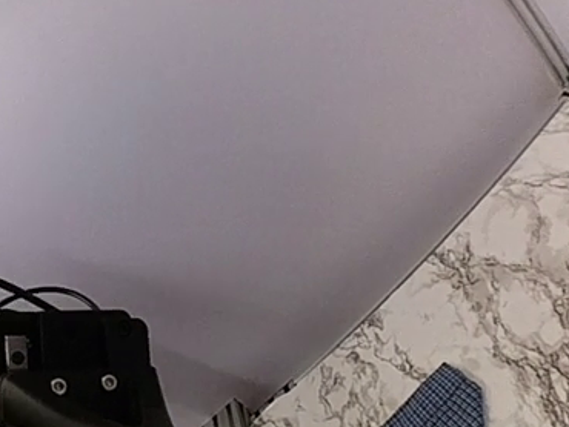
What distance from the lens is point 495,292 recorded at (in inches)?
21.71

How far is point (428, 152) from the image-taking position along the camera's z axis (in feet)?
2.428

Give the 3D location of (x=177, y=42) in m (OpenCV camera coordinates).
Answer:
(-0.130, -0.214, 0.627)

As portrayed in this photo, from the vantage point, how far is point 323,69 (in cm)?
67.8

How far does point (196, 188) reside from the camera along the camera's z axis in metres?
0.679

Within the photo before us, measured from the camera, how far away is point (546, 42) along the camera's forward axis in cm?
72.5

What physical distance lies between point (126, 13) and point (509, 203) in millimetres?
532

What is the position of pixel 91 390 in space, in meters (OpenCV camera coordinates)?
(-0.076, 0.071, 0.193)

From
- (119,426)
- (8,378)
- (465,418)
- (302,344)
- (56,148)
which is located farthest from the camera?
(302,344)

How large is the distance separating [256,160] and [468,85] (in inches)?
13.05

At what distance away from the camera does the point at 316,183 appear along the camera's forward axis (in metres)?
0.713

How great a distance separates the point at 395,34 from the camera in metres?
0.688

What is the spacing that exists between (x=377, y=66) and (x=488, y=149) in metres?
0.219

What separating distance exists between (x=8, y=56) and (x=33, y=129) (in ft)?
0.333

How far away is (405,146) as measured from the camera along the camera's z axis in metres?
0.730

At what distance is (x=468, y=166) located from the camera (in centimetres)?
76.0

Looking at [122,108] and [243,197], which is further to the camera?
[243,197]

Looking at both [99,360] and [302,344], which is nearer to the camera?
[99,360]

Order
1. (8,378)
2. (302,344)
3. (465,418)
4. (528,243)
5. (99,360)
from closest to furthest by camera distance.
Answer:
(8,378) < (99,360) < (465,418) < (528,243) < (302,344)

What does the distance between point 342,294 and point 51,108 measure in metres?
0.475

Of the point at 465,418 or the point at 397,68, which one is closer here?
the point at 465,418

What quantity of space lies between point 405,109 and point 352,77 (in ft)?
0.291

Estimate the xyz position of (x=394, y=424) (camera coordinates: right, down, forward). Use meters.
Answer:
(0.117, 0.216, 0.511)
